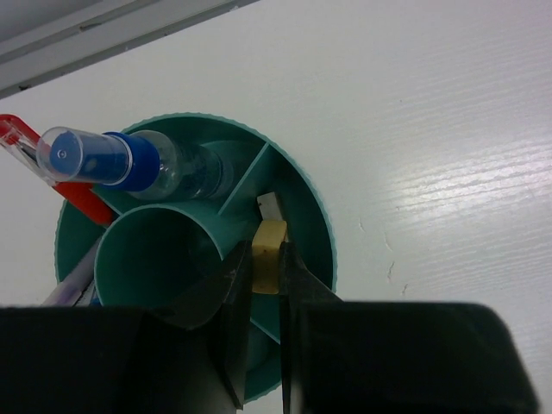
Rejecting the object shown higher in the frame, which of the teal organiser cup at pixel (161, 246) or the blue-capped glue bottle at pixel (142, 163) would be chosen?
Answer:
The teal organiser cup.
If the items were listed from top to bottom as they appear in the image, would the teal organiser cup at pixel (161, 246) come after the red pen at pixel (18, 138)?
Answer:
Yes.
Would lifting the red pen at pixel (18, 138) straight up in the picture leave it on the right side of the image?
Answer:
No.
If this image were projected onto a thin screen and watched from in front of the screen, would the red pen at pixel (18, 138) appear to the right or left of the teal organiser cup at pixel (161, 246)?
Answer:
Left.
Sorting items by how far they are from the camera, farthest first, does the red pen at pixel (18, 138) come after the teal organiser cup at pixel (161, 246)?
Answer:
Yes.
